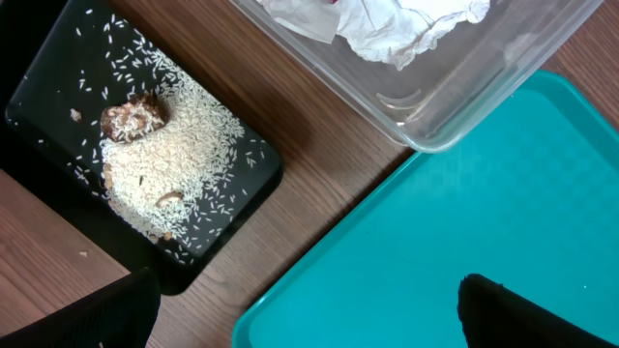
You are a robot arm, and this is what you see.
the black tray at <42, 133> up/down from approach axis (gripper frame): 3.1 cm down
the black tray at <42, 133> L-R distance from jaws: 27.7 cm left
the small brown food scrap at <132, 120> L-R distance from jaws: 16.2 cm left
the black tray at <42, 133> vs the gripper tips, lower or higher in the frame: higher
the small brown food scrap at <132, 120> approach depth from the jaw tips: 20.6 cm
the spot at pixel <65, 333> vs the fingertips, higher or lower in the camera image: lower
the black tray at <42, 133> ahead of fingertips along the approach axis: 23.5 cm
